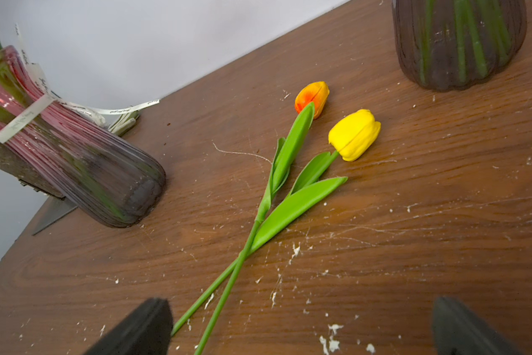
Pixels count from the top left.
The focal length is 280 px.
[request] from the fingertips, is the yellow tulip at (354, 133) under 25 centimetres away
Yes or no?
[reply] yes
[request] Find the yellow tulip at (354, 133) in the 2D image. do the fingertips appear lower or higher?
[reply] lower
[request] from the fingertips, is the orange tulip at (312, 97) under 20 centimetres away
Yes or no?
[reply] no
